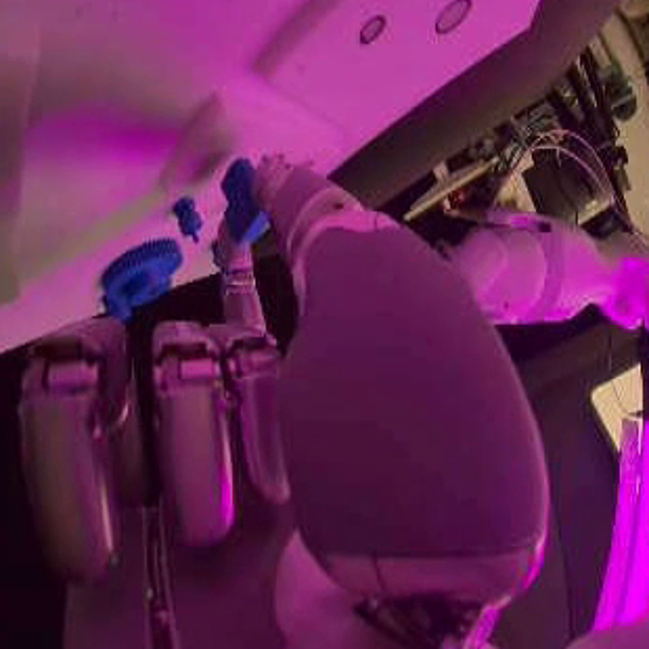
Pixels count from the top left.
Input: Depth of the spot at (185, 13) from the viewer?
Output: Its depth is about 5.2 centimeters.
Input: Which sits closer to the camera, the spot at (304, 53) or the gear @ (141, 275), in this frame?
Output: I'd say the spot at (304, 53).
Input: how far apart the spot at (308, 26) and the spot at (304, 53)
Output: Approximately 1.1 centimeters.
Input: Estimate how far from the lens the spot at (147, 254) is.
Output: About 16.0 centimeters.
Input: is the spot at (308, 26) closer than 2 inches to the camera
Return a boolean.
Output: false
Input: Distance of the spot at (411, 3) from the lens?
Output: 8.2 centimeters, roughly.
